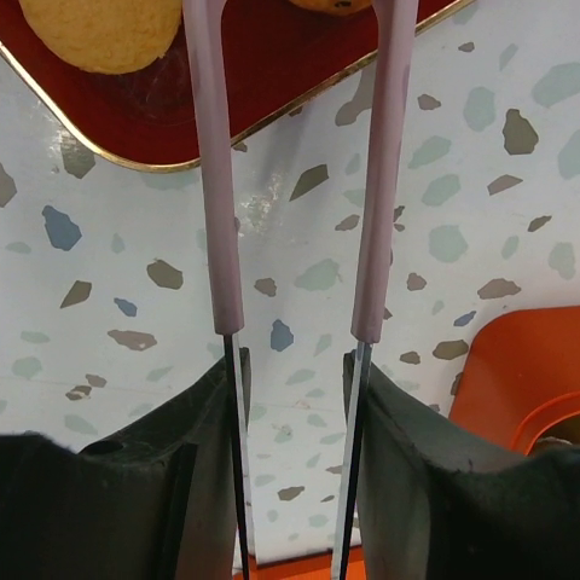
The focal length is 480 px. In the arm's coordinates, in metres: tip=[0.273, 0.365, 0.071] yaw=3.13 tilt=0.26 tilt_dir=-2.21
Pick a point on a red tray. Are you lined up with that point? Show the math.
Red tray: at (286, 53)
Where the gripper would land: (275, 254)
Gap right in the picture ≈ 0.005 m
Gap up in the picture ≈ 0.076 m
Picture right, in the arm's axes = (cos(yaw), sin(yaw)) = (cos(3.13), sin(3.13)) = (-1.000, 0.012)
Picture up, in the arm's axes = (-sin(yaw), cos(yaw)) = (-0.012, -1.000)
Move = gap right × picture right + gap up × picture up = 0.005 × (-1.000, 0.012) + 0.076 × (-0.012, -1.000) = (-0.006, -0.076) m
New position = tip + move = (0.273, 0.365) + (-0.006, -0.076) = (0.267, 0.289) m
Distance to move = √((-0.006)² + (-0.076)²) = 0.076 m
Lined up (within 0.02 m)? 0.076 ≥ 0.02, so no
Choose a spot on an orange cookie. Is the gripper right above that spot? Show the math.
Orange cookie: at (110, 36)
Where the gripper would land: (275, 254)
Gap right in the picture ≈ -0.044 m
Gap up in the picture ≈ 0.082 m
Picture right, in the arm's axes = (cos(yaw), sin(yaw)) = (cos(3.13), sin(3.13)) = (-1.000, 0.012)
Picture up, in the arm's axes = (-sin(yaw), cos(yaw)) = (-0.012, -1.000)
Move = gap right × picture right + gap up × picture up = -0.044 × (-1.000, 0.012) + 0.082 × (-0.012, -1.000) = (0.043, -0.083) m
New position = tip + move = (0.273, 0.365) + (0.043, -0.083) = (0.316, 0.282) m
Distance to move = √(0.043² + (-0.083)²) = 0.093 m
Lined up (within 0.02 m)? 0.093 ≥ 0.02, so no
